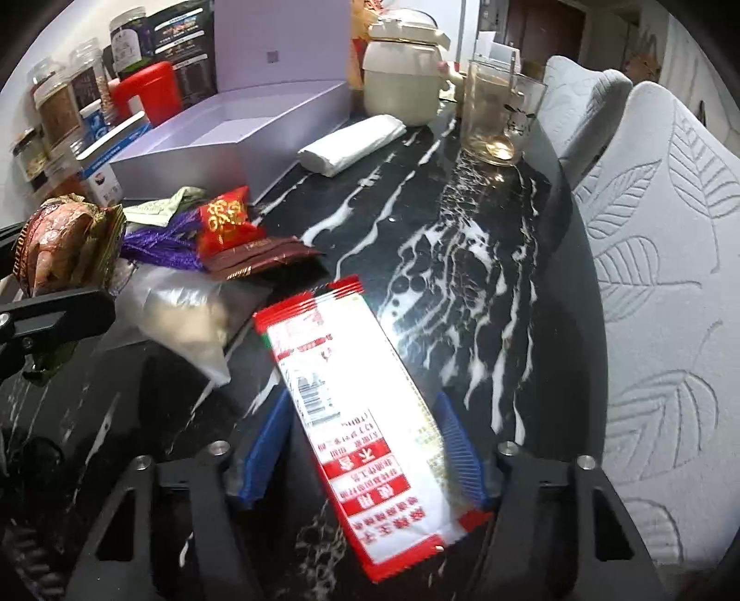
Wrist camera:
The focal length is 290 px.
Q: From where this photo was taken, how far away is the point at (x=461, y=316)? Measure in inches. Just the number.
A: 5.9
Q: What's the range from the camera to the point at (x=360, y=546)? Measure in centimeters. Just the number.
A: 7.6
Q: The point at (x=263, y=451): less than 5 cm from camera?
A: no
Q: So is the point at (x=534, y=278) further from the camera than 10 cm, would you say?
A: yes
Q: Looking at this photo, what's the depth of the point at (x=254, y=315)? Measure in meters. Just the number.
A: 0.141
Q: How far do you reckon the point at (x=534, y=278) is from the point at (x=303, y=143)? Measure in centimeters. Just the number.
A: 23.5
